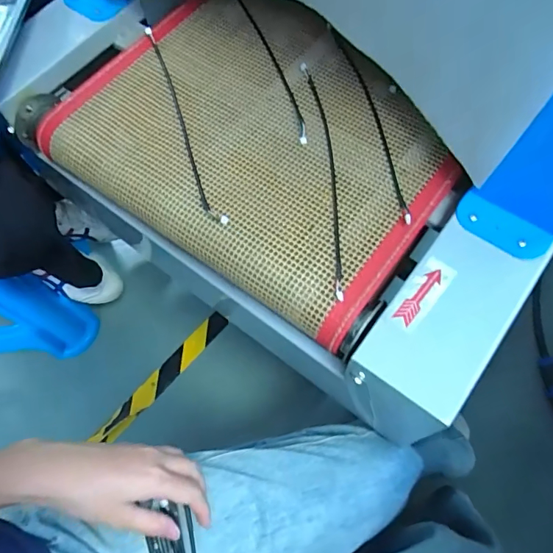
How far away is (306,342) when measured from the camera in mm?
435

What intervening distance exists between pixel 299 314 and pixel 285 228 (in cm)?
8.0

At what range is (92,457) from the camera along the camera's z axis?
34.0 cm

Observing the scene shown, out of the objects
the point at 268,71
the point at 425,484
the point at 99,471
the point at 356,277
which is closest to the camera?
the point at 99,471

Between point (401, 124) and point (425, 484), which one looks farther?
point (425, 484)

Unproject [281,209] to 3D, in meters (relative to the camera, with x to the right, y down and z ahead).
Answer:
(0.004, -0.062, 0.425)

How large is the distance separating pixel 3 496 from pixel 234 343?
67.3cm

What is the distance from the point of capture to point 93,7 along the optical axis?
0.55 meters

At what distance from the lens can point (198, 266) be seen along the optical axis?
18.15 inches

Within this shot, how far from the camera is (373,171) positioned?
44.4cm

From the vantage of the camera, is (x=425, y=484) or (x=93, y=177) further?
(x=425, y=484)

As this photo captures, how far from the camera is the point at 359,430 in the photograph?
0.52 meters

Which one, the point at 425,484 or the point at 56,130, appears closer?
the point at 56,130

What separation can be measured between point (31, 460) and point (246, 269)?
217 mm

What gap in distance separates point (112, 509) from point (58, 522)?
7.9cm

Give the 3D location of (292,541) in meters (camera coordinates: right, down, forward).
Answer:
(0.014, 0.237, 0.411)

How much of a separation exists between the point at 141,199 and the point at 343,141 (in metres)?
0.21

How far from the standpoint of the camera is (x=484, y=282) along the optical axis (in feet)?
1.25

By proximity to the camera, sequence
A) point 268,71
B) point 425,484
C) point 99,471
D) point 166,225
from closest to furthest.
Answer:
1. point 99,471
2. point 166,225
3. point 268,71
4. point 425,484

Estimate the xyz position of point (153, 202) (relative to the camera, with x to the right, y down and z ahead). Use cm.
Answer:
(-12.0, -7.2, 44.6)

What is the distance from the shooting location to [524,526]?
29.72 inches

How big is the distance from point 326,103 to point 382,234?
0.552ft

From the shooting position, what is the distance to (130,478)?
0.34 meters
